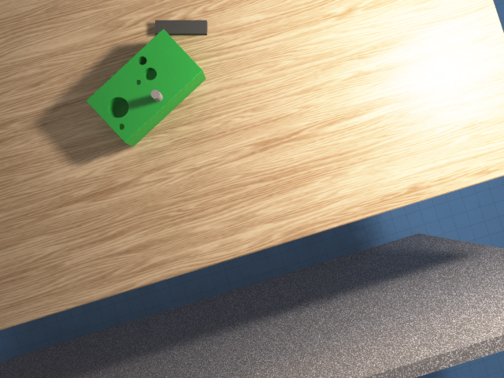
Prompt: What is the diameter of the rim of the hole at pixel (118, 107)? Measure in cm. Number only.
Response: 3.5

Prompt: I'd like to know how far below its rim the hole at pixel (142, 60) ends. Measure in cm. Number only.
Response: 2.3

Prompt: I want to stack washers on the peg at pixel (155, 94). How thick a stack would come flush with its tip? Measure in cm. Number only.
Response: 2.6

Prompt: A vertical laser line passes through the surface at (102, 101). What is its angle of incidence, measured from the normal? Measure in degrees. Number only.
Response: 0

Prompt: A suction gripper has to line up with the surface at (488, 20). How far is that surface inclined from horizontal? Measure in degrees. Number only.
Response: 0

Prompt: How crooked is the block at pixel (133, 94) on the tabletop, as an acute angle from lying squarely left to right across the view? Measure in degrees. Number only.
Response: 43

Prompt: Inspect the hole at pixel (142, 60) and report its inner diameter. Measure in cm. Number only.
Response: 1.5

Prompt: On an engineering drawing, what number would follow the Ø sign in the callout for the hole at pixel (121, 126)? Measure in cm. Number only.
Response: 1.0

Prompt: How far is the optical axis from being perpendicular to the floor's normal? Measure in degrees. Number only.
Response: 88

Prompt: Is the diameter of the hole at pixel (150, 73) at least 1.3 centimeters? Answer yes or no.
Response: yes

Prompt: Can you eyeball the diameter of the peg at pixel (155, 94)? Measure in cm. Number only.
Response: 1.5

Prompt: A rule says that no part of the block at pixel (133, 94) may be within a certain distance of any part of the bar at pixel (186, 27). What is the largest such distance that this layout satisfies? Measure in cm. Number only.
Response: 0.9

